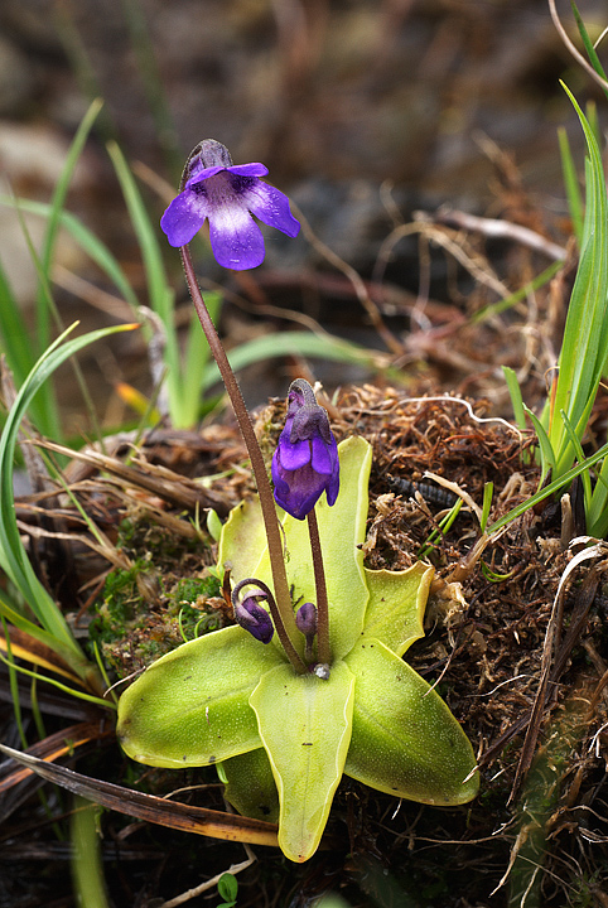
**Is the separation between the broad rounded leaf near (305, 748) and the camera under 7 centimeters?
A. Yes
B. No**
B.

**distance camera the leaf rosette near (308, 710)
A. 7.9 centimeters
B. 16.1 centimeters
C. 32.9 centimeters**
B.

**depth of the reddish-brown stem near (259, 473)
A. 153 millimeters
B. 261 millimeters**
A.

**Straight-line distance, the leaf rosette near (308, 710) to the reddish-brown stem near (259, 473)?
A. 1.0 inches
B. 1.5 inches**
B.

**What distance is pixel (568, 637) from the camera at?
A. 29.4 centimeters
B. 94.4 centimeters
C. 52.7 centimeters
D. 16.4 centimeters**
D.

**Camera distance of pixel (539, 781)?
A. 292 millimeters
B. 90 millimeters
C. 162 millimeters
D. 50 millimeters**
C.

